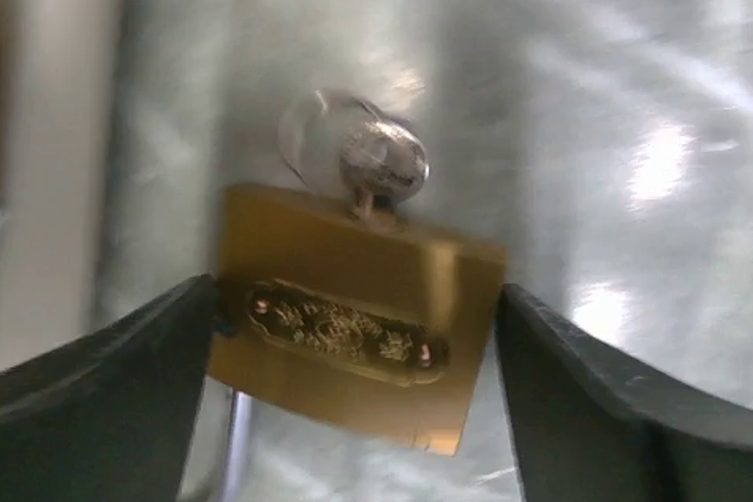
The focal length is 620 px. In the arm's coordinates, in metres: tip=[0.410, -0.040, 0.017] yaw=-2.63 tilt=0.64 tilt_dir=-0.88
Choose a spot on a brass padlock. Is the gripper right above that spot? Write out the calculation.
Brass padlock: at (358, 306)
Going straight down, the gripper lands at: (357, 297)
Offset right in the picture ~ 0.003 m
Offset up in the picture ~ 0.003 m
Picture right, in the arm's axes = (cos(yaw), sin(yaw)) = (cos(-2.63), sin(-2.63)) = (-0.872, -0.490)
Picture up, in the arm's axes = (-sin(yaw), cos(yaw)) = (0.490, -0.872)
Move = offset right * picture right + offset up * picture up = 0.003 * (-0.872, -0.490) + 0.003 * (0.490, -0.872) = (-0.001, -0.004) m
Goal = tip + move = (0.410, -0.040) + (-0.001, -0.004) = (0.409, -0.044) m
Length of the move = sqrt((-0.001)**2 + (-0.004)**2) = 0.004 m
Lined up (within 0.02 m)? 0.004 < 0.02, so yes
